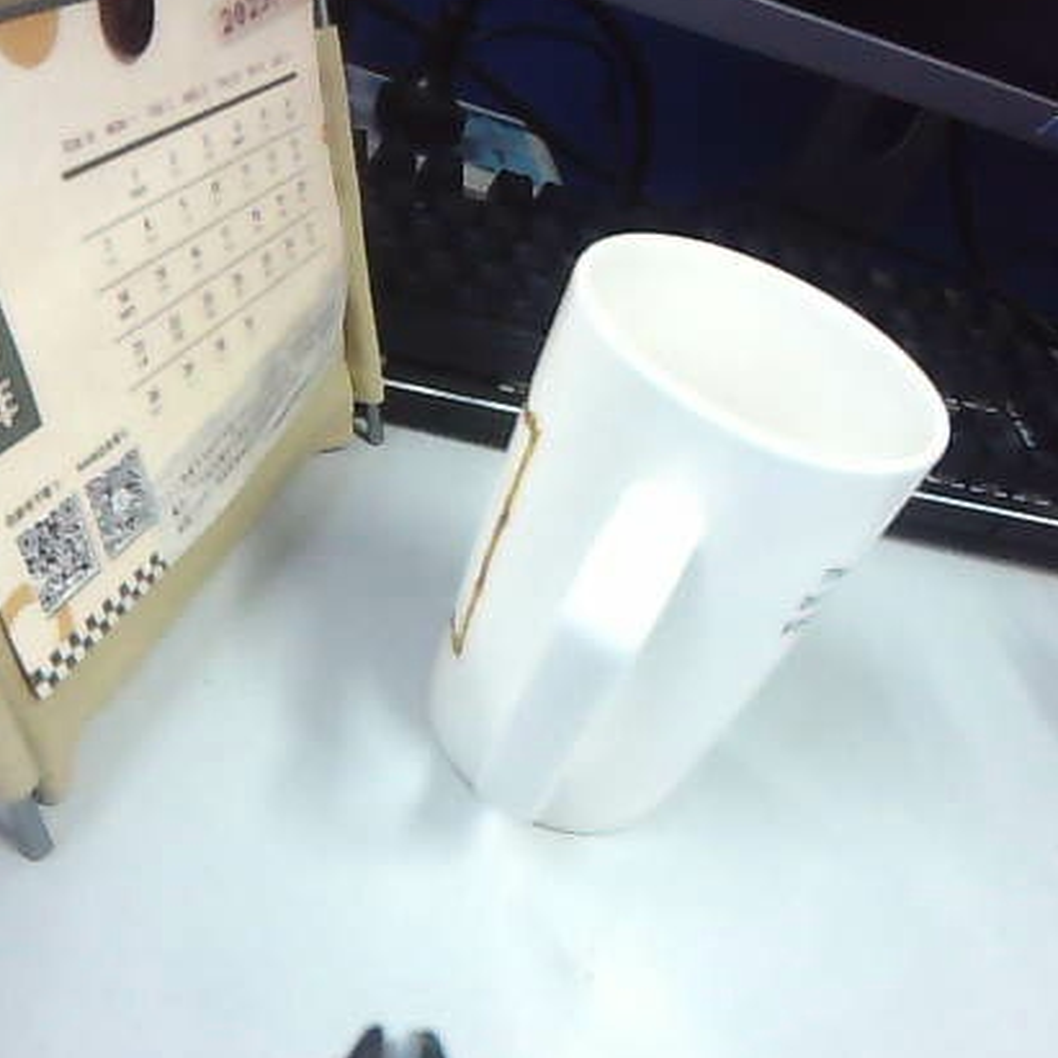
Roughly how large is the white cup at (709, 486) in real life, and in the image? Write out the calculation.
Physical size: about 13.7 cm
Opposite edges: (577, 831), (790, 276)
Apparent size = sqrt((790 - 577)^2 + (831 - 276)^2) = 594 px
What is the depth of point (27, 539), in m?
0.219
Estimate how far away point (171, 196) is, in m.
0.252
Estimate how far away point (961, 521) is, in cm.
44.3
